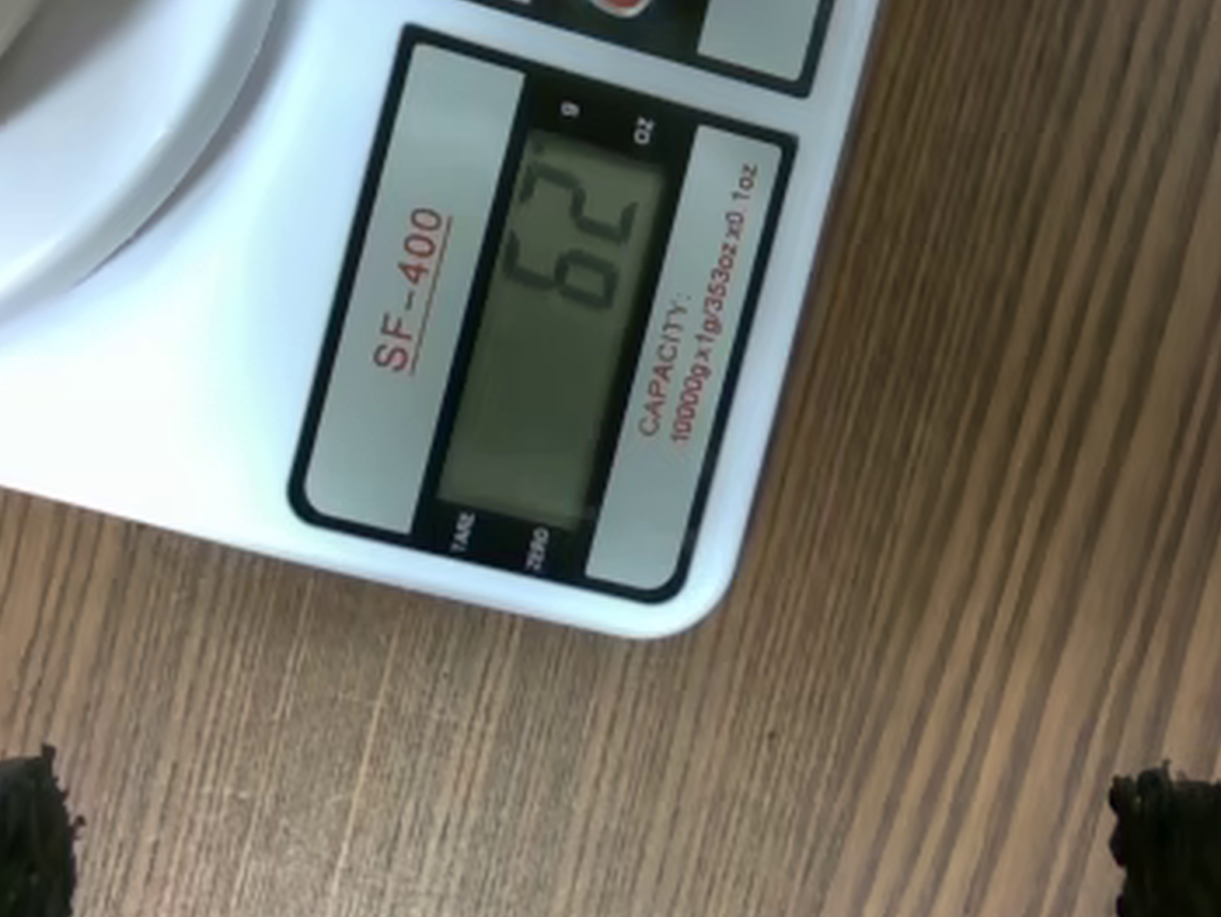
### How long is the display at [577, 238] physically? Roughly is fine.
The longest visible dimension of the display at [577, 238] is 51 mm.

### Give your best guess for how wide the display at [577, 238] is. Roughly is fine.
The breadth of the display at [577, 238] is about 20 mm.

